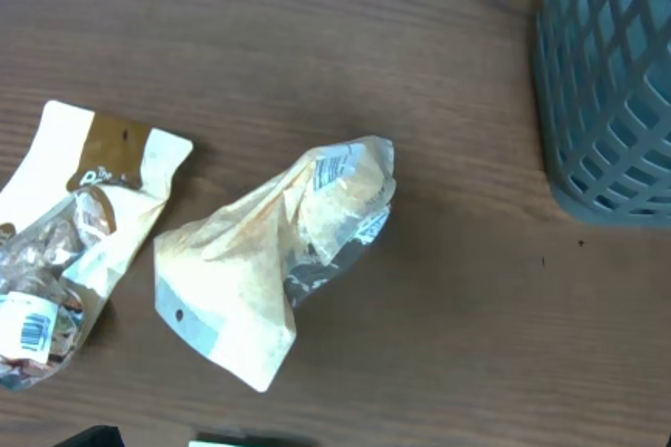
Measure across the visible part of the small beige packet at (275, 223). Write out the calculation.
Real size ≈ 17.0 cm
Edges: (190, 343), (332, 145)
Size in pixels = √((332 - 190)² + (343 - 145)²) = 244 px
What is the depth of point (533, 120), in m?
0.44
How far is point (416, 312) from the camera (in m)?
0.38
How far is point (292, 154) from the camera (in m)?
0.41
